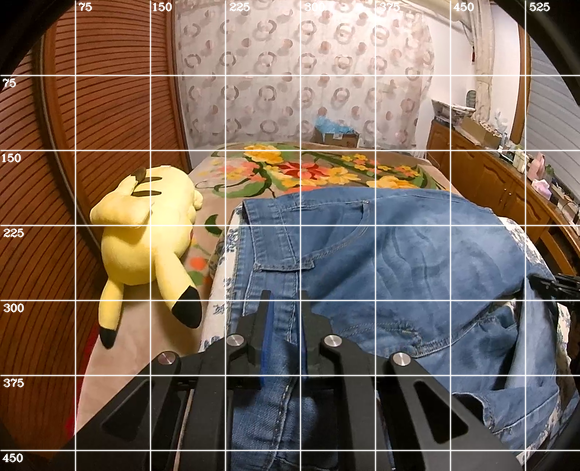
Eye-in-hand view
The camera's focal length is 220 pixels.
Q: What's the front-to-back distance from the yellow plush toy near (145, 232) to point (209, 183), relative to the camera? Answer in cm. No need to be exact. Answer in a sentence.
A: From the camera, point (209, 183) is more distant than the yellow plush toy near (145, 232) by 43 cm.
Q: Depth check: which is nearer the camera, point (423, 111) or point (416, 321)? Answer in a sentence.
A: Of point (423, 111) and point (416, 321), the one in front from the camera's view is point (416, 321).
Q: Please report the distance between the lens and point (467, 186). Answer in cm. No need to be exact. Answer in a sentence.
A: Relative to the camera, point (467, 186) sits at a depth of 123 cm.
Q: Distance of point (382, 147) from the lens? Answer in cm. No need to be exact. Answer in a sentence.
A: From the viewpoint of this photo, point (382, 147) is 176 cm away.
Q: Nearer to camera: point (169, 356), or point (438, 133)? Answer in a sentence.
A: Of point (169, 356) and point (438, 133), the one in front from the camera's view is point (169, 356).
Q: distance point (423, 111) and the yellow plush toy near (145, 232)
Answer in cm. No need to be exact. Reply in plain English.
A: Straight-line distance, point (423, 111) to the yellow plush toy near (145, 232): 223 cm.
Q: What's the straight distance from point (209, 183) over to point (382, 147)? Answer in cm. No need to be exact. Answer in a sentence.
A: The direct distance between point (209, 183) and point (382, 147) works out to 164 cm.
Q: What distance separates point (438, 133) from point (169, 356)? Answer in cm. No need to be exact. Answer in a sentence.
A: Taking depth into account, point (438, 133) and point (169, 356) are 229 cm apart.
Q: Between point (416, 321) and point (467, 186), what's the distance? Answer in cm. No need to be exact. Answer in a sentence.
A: Point (416, 321) and point (467, 186) sit about 172 cm from each other.
